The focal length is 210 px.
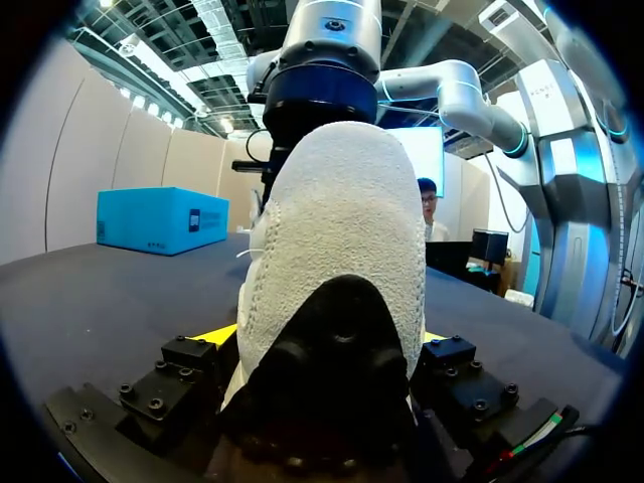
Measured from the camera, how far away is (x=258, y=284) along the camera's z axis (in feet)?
0.222

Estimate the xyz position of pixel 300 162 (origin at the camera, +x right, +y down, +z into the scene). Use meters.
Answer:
(-0.007, -0.031, 0.075)

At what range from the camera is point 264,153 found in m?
2.382

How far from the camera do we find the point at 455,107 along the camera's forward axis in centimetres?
32.9

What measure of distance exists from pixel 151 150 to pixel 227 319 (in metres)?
2.472

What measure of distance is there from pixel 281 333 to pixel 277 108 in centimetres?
11.1

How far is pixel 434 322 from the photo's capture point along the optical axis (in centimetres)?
20.0

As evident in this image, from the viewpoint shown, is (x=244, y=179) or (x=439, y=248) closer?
(x=439, y=248)

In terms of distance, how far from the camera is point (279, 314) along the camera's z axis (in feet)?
0.210

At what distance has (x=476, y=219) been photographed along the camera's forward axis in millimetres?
2179

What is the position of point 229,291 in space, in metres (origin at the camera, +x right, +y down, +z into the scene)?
(-0.112, 0.056, 0.243)

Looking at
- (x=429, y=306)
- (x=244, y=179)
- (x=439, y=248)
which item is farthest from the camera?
(x=244, y=179)

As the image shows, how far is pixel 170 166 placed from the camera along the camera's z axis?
193.3 centimetres

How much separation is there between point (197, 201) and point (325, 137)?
496 millimetres

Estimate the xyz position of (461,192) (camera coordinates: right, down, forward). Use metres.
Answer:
(1.680, -0.639, 2.075)

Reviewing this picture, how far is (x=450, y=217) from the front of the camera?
6.821 ft

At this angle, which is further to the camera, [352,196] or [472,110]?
[472,110]

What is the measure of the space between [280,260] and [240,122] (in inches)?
257.55

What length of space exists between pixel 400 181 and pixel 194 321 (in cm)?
18.5

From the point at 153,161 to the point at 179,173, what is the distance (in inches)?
16.60

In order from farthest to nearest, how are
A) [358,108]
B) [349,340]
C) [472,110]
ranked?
[472,110]
[358,108]
[349,340]

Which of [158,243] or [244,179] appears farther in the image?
[244,179]

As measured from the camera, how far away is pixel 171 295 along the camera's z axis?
0.192 m
